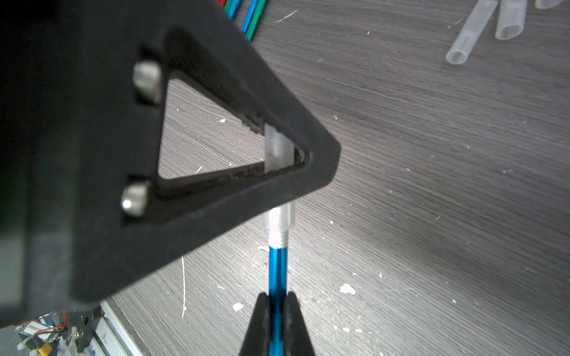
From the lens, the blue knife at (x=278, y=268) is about 7.8 centimeters away.
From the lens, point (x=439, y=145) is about 15.9 centimeters away.
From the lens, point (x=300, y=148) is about 6.8 centimeters away.
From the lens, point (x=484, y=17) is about 15.6 centimeters away.
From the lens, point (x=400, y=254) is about 16.2 centimeters away.
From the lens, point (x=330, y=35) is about 19.8 centimeters away.
